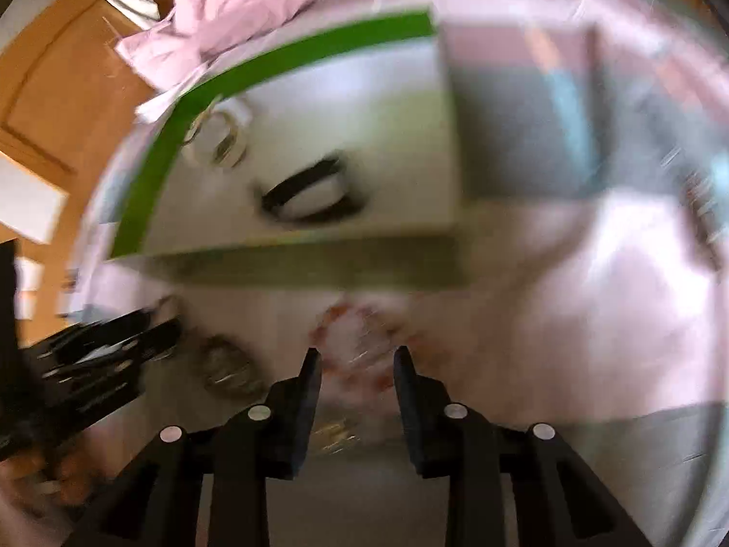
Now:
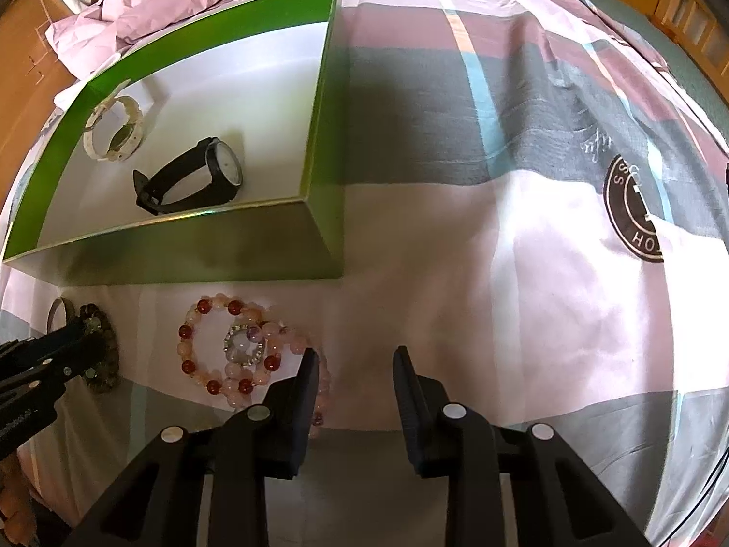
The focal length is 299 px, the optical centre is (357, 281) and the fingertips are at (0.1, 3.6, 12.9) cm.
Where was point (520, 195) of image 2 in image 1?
[610, 216]
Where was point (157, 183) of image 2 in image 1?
[278, 197]
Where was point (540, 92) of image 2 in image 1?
[621, 113]
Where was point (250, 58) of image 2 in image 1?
[345, 74]
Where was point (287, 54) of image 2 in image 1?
[384, 71]
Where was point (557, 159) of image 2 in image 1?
[640, 181]
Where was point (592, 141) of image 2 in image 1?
[668, 159]
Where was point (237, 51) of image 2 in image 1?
[332, 67]
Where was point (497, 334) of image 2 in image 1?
[590, 344]
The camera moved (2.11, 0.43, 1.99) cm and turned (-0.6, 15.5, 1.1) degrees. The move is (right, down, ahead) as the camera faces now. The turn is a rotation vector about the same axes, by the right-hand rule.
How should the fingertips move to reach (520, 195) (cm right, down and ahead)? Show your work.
Match in image 1: (610, 216)
Lens distortion: too large to triangulate
Depth by eye ≈ 13.8 cm
Right of the camera ≈ 8.7 cm
Down from the camera ≈ -4.6 cm
From the fingertips = (right, down, depth) − fingertips = (8.7, -4.6, 13.8) − (0.1, 3.6, 12.9) = (8.6, -8.2, 0.9) cm
Between the fingers? no
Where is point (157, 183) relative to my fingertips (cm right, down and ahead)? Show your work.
Match in image 1: (278, 197)
Lens distortion: too large to triangulate
Depth by eye ≈ 16.1 cm
Right of the camera ≈ -13.5 cm
Down from the camera ≈ -6.7 cm
From the fingertips = (right, down, depth) − fingertips = (-13.5, -6.7, 16.1) − (0.1, 3.6, 12.9) = (-13.6, -10.3, 3.2) cm
Between the fingers? no
